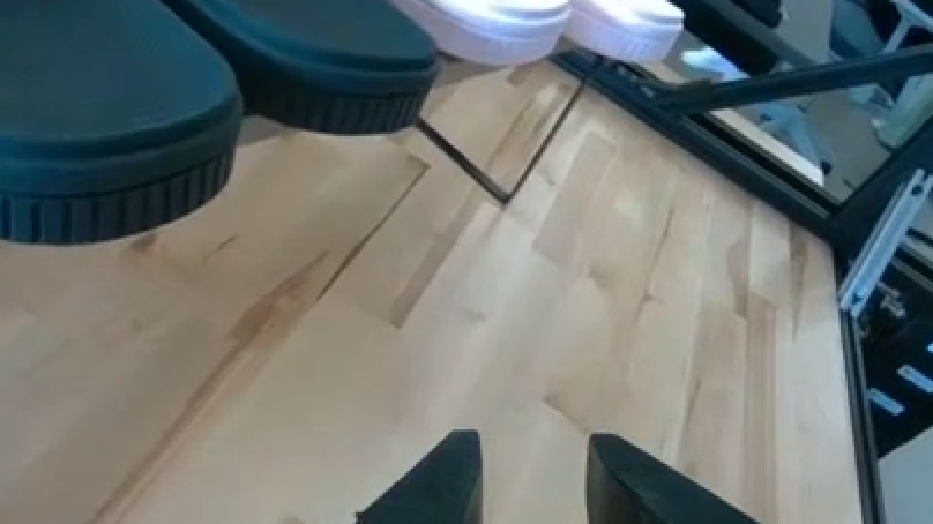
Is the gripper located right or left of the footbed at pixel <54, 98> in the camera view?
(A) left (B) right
B
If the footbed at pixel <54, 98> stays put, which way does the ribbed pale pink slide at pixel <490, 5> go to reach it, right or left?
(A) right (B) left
B
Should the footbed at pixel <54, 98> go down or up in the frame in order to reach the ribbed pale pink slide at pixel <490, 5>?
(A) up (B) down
A
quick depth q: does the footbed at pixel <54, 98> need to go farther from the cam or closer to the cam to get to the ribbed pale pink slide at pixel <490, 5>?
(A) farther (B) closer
A
